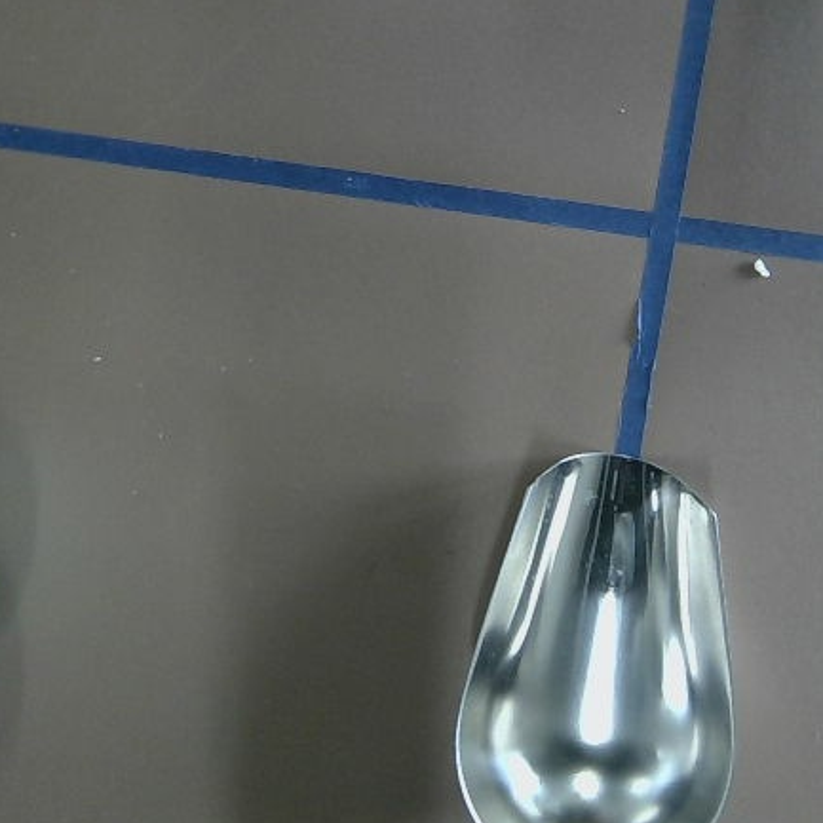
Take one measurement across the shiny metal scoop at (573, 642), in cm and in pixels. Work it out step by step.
Actual size ≈ 9.2 cm
Opposite edges: (478, 642), (725, 642)
Size in the image = 725 - 478 = 247 px
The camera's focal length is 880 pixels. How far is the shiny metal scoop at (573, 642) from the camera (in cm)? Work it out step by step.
Distance = focal length × actual size / size in the image = 880 × 9.2 / 247 = 32.8 cm
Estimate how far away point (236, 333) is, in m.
0.351
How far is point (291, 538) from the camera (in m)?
0.353
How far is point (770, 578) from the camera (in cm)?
34.0
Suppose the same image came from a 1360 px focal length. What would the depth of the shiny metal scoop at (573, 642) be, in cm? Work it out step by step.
Distance = focal length × actual size / size in the image = 1360 × 9.2 / 247 = 50.7 cm
